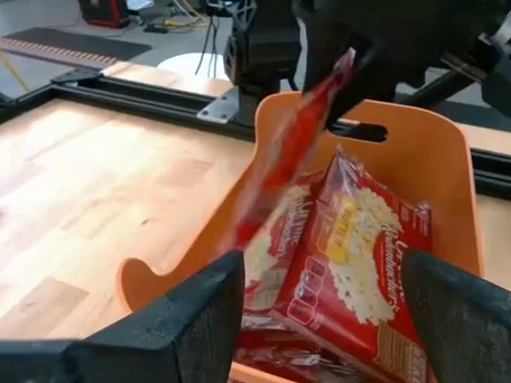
Looking at this photo, what's the depth of the red popcorn bag at 341,301 (cm)? Roughly is fine. 21
Can you tell me the distance from the gripper's fingers to the orange basket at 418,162 (cm)? Roughly is fine. 25
How far across, left or right, is the red popcorn bag at 341,301 from the jaws (cm)? Roughly is fine. right 2
which way in the cam pic up or down so the jaws face the red popcorn bag at 341,301 down
